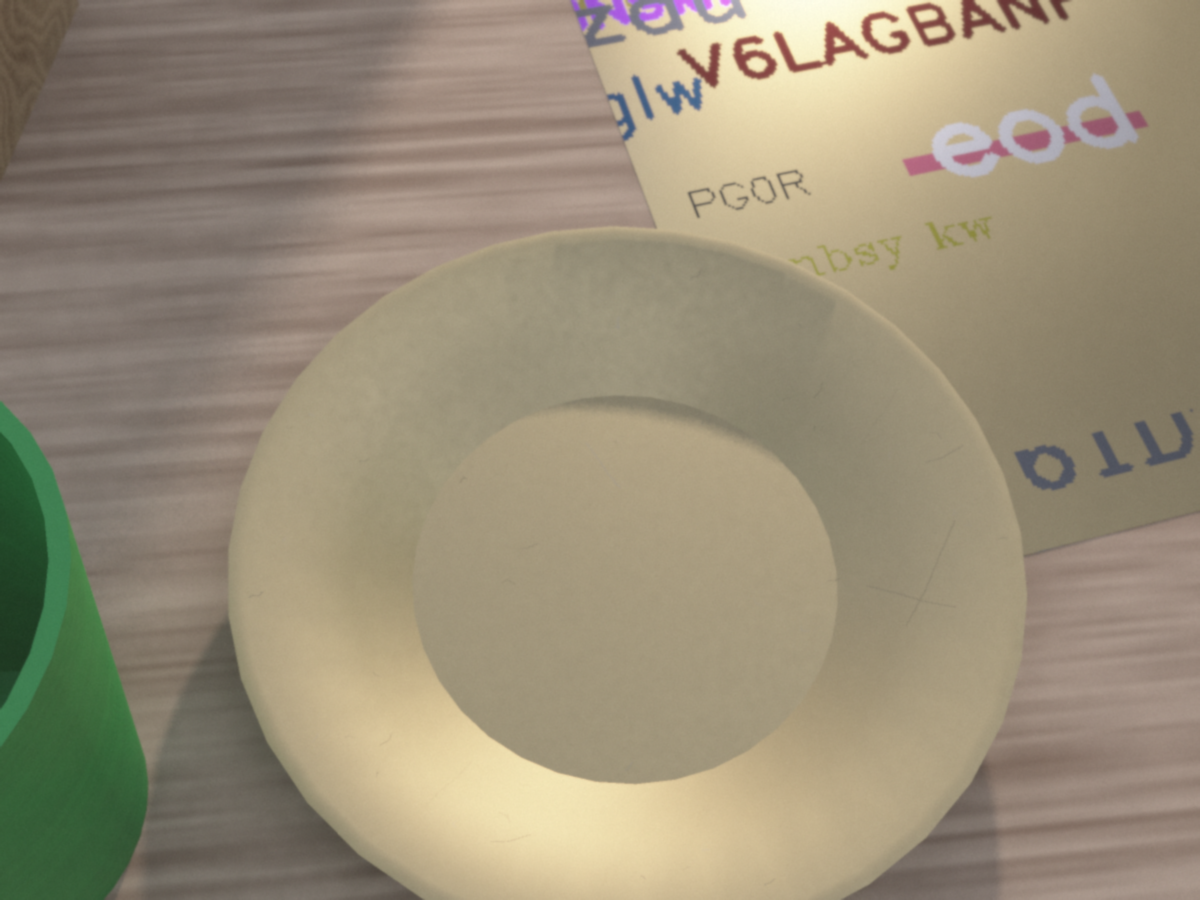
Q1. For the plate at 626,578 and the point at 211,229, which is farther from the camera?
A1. The point at 211,229

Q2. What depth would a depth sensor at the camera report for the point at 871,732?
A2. 10.9 inches

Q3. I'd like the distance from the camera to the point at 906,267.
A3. 13.7 inches

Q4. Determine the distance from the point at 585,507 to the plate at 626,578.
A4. 0.7 inches

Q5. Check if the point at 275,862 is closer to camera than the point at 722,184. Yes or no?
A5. Yes

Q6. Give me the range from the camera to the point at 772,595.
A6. 11.8 inches

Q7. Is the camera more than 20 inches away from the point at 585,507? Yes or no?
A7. No

